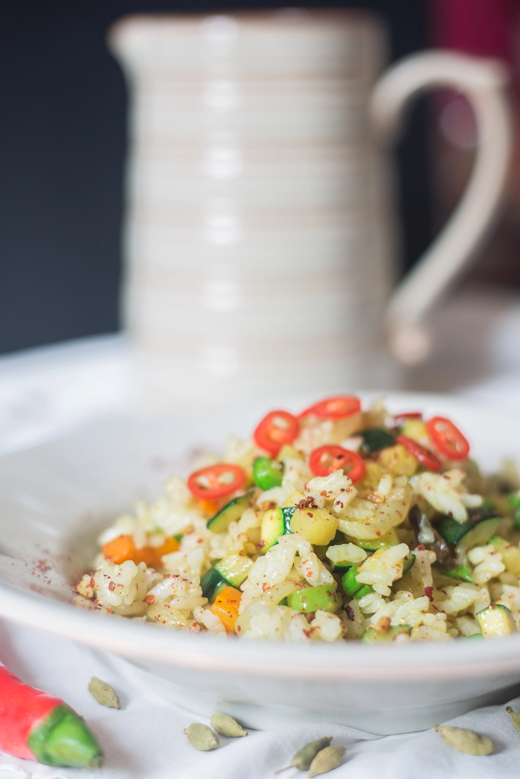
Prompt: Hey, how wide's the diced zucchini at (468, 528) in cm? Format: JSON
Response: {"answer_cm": 1.0}

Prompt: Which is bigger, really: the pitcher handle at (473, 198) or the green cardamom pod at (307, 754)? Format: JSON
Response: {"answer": "pitcher handle"}

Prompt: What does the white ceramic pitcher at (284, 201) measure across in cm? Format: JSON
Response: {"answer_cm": 13.8}

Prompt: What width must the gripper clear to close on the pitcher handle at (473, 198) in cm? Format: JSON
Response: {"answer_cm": 5.3}

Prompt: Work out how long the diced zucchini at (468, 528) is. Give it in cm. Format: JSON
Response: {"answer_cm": 1.7}

